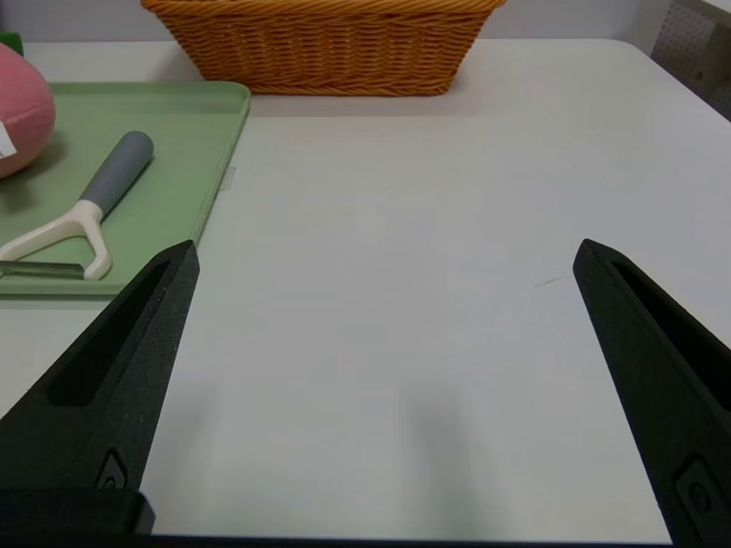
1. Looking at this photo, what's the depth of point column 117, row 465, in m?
0.074 m
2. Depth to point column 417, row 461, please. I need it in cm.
19.4 cm
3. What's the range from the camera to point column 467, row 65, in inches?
20.1 in
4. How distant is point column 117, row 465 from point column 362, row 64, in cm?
40.7 cm
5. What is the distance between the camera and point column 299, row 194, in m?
0.331 m
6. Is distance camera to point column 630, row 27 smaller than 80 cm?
yes
